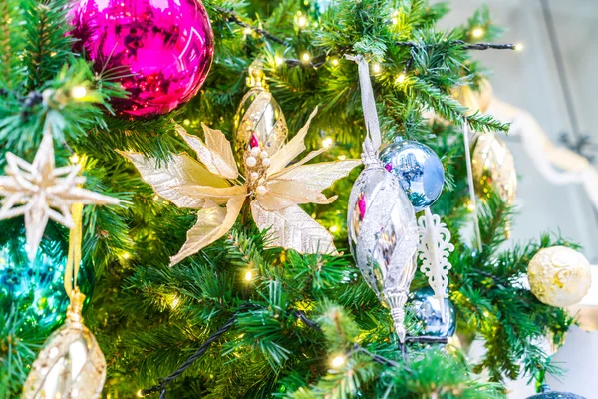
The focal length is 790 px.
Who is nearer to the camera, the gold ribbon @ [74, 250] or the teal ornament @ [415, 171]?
The gold ribbon.
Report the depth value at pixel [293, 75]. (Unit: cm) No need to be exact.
95 cm.
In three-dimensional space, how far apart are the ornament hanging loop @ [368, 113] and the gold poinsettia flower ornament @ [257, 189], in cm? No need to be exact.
13 cm.
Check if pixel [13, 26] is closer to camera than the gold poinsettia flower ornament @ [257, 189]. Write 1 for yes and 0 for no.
1
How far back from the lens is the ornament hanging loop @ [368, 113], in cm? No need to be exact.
76 cm.
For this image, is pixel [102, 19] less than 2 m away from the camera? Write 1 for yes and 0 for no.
1
